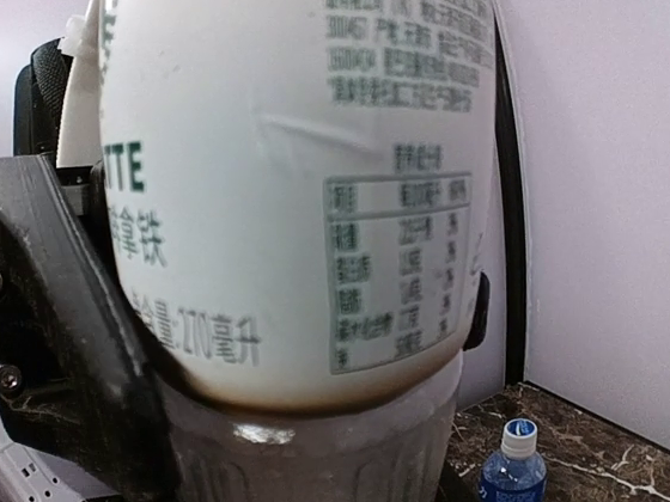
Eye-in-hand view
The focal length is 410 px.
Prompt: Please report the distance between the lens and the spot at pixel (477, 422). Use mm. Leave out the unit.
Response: 630

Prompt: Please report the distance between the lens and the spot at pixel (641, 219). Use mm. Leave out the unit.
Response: 483

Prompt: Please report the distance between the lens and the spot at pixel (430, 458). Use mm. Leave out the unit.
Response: 64

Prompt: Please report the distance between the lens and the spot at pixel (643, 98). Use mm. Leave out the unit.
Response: 438

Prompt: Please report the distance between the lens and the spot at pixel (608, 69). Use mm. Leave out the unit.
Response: 477

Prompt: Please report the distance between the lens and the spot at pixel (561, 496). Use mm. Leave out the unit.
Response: 419

